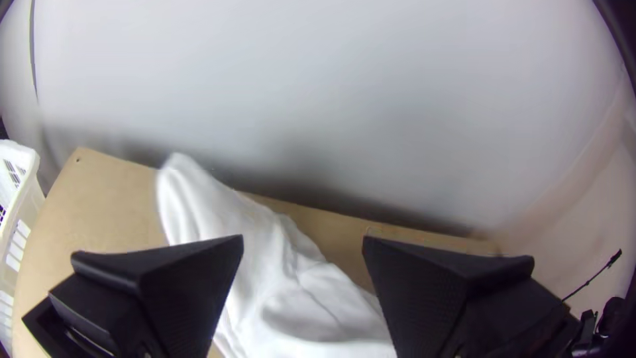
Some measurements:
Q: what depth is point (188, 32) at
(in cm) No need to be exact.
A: Point (188, 32) sits about 25 cm away.
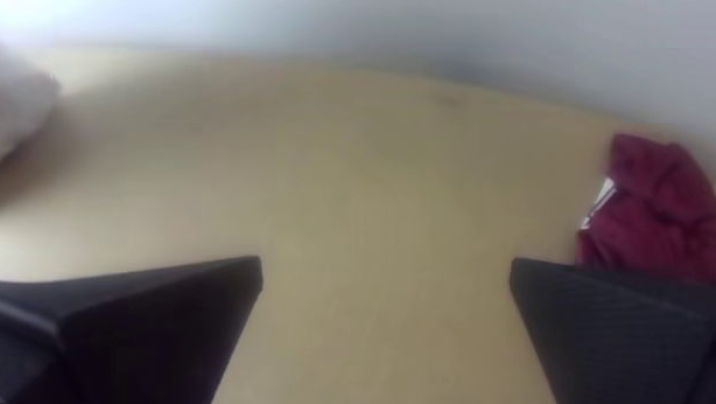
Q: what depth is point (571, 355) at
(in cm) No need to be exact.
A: Point (571, 355) sits about 7 cm away.
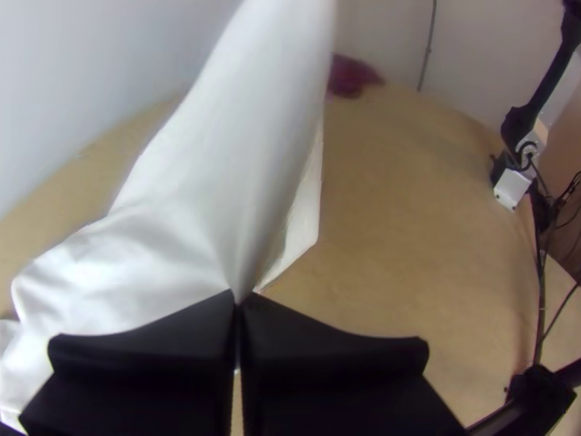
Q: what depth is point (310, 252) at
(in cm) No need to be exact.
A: Point (310, 252) sits about 29 cm away.
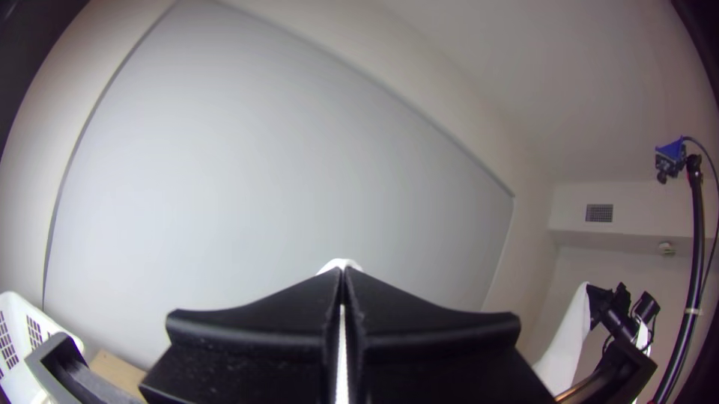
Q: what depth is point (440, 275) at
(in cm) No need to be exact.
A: Point (440, 275) sits about 98 cm away.
